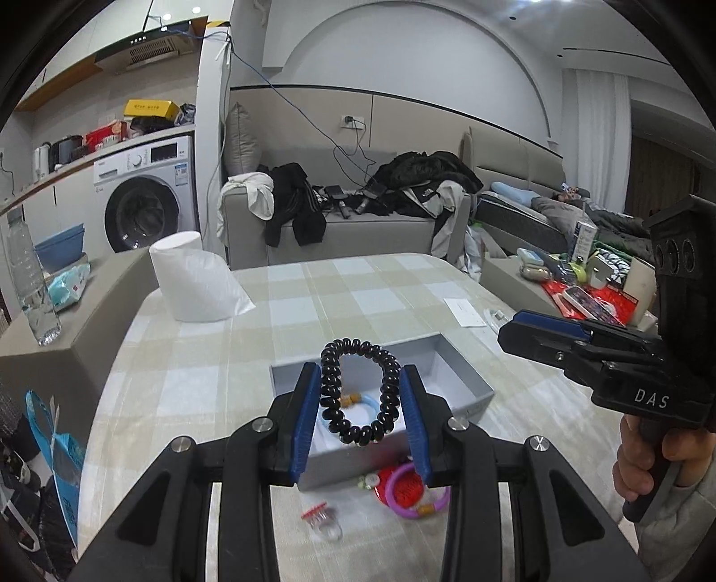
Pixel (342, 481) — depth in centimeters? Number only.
20.0

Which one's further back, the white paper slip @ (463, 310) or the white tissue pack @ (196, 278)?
white paper slip

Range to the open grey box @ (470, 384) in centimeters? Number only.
24.7

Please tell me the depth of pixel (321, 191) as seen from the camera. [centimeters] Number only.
145.6

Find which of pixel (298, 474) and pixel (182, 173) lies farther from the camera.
pixel (182, 173)

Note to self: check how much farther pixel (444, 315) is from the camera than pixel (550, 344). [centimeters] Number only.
32.1

